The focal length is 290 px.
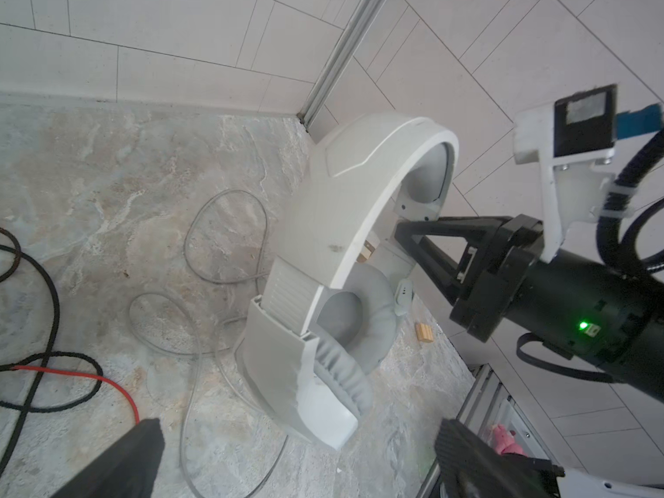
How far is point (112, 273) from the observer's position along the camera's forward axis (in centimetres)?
32.4

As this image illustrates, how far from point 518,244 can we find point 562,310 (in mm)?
46

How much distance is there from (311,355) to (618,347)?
184 mm

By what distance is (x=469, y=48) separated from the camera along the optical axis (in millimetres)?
588

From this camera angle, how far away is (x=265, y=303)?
14.1 centimetres

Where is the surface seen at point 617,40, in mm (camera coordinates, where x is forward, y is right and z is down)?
(485, 400, -275)

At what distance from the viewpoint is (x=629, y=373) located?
0.616 ft

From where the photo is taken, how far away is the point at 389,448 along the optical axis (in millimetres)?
430

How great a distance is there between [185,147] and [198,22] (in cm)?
18.7

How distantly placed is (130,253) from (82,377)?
14.5 cm

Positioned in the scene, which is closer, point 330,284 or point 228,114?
point 330,284

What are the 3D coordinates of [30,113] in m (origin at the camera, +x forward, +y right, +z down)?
(0.362, -0.410, -0.173)

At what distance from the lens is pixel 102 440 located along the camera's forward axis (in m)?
0.245

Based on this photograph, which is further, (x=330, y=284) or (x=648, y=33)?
(x=648, y=33)

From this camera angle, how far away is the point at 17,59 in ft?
1.175

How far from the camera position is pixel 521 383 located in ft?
2.184
